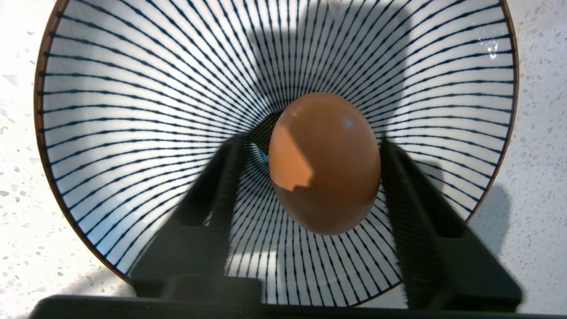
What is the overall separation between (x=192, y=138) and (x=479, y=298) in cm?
11.0

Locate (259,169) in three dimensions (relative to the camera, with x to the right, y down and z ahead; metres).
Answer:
(-0.012, 0.004, 0.138)

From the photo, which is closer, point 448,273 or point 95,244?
point 448,273

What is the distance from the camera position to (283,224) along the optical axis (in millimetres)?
151

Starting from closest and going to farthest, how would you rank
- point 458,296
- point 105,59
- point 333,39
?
point 458,296 → point 105,59 → point 333,39

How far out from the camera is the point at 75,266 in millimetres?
144

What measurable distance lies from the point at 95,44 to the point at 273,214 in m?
0.103

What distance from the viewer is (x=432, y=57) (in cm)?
11.6

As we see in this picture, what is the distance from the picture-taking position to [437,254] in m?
0.077

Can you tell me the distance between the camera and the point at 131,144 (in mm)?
111

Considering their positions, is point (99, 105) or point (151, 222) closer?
point (99, 105)

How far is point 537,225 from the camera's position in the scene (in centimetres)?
17.8

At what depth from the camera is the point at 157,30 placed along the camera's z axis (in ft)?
0.324

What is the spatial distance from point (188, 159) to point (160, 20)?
55 millimetres

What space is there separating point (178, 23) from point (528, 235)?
233 millimetres

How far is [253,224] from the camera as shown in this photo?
0.484 feet

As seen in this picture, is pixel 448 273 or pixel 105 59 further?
pixel 105 59

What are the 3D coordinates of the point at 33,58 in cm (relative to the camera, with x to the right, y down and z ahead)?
(-9.2, -3.7, 10.2)

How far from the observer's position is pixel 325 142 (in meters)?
0.098

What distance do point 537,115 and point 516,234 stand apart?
0.265 feet

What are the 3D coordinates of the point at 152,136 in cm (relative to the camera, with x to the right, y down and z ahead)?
(-5.3, -1.0, 11.4)

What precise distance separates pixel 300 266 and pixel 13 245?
142 millimetres

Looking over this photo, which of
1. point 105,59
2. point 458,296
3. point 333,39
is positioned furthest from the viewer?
point 333,39
